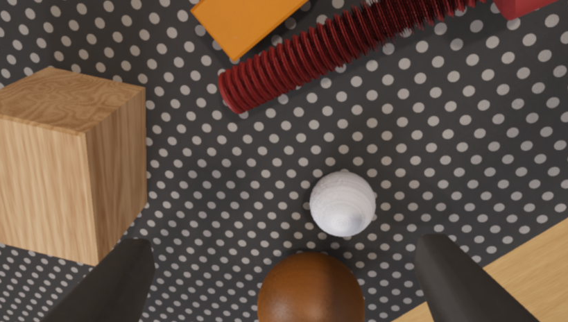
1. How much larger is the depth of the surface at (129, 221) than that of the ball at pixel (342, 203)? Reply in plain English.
34 mm, approximately.
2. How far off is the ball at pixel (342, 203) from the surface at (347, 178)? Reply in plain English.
Straight line: 13 mm.
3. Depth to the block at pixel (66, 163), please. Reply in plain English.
The depth is 163 mm.
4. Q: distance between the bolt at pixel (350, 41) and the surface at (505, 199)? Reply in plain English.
Looks like 116 mm.
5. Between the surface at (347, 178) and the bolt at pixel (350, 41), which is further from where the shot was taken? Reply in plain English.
The surface at (347, 178), I'd say.
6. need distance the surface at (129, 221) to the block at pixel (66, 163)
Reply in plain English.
My estimate is 62 mm.
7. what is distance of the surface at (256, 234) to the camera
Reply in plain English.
237 mm, roughly.
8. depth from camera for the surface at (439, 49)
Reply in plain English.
Approximately 172 mm.
